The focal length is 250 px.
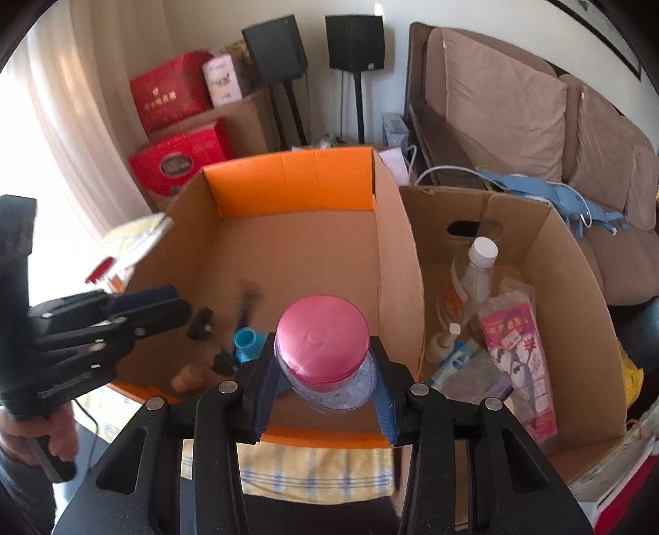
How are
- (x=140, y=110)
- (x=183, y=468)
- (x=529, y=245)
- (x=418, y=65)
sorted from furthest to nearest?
(x=418, y=65)
(x=140, y=110)
(x=529, y=245)
(x=183, y=468)

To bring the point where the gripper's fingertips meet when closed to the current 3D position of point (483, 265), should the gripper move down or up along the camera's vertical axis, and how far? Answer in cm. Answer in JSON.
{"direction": "up", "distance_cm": 4.4}

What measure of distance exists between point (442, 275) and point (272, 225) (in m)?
0.258

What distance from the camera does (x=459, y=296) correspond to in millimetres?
246

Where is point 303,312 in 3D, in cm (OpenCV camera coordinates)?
(-0.7, 1.4, 9.1)

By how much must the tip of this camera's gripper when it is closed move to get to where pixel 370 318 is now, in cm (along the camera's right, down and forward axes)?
(4.6, 0.8, 11.6)

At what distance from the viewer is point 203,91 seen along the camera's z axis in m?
0.532

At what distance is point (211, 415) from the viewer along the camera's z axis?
0.202ft

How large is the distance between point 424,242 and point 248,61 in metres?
0.792

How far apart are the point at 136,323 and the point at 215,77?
2.446 feet

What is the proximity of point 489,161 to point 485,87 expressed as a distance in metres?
0.251

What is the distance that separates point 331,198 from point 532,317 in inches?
12.59

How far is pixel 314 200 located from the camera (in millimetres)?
334

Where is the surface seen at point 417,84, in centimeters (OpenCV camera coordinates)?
(35.7, -71.1, 70.9)

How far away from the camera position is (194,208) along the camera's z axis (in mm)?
299

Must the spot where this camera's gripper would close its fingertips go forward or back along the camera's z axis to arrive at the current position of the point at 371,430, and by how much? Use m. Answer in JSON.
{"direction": "forward", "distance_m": 0.053}

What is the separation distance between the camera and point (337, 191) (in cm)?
32.1

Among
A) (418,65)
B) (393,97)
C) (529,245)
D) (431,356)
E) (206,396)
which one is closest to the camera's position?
(206,396)

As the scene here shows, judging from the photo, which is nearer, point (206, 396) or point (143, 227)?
point (206, 396)

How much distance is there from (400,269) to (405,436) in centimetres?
15.8

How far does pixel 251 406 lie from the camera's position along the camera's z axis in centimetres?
7.1

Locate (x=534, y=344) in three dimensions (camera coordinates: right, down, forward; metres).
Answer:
(0.273, 0.092, 0.232)

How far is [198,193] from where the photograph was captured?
30.4 centimetres

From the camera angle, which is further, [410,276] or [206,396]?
[410,276]

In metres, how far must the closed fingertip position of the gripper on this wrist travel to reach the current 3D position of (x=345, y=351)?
0.046

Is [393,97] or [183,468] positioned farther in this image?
[393,97]

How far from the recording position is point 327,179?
1.012 ft
